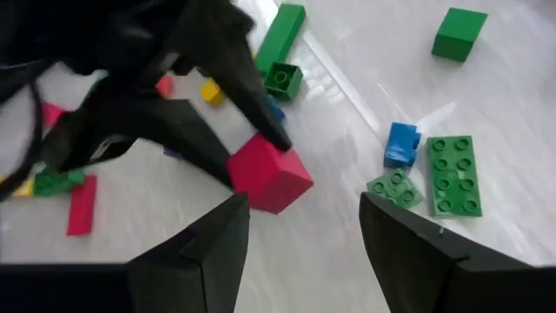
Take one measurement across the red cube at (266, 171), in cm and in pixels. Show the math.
Physical span ≈ 4.1 cm
Opposite edges: (243, 146), (292, 201)
Span in pixels = √((292 - 243)² + (201 - 146)²) = 74 px
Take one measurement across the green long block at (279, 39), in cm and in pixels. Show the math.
Physical span ≈ 3.3 cm
Opposite edges: (267, 33), (291, 45)
Span in pixels = √((291 - 267)² + (45 - 33)²) = 27 px
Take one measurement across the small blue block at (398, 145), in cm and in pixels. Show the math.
Physical span ≈ 2.2 cm
Opposite edges: (387, 143), (415, 150)
Span in pixels = √((415 - 387)² + (150 - 143)²) = 29 px
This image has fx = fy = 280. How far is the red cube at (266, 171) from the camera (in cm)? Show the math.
Depth = focal length × physical span / span in pixels = 280 × 4.1 / 74 = 15.5 cm
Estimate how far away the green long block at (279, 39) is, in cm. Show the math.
Depth = focal length × physical span / span in pixels = 280 × 3.3 / 27 = 34.2 cm
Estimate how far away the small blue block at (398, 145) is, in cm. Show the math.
Depth = focal length × physical span / span in pixels = 280 × 2.2 / 29 = 21.2 cm
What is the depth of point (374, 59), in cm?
29.1
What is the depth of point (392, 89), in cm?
27.7
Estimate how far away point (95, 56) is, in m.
0.140
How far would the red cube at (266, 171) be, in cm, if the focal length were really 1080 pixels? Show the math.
Depth = focal length × physical span / span in pixels = 1080 × 4.1 / 74 = 59.8 cm
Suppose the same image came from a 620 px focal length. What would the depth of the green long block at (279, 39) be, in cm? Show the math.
Depth = focal length × physical span / span in pixels = 620 × 3.3 / 27 = 75.8 cm
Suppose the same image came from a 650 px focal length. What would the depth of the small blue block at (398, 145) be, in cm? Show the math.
Depth = focal length × physical span / span in pixels = 650 × 2.2 / 29 = 49.3 cm
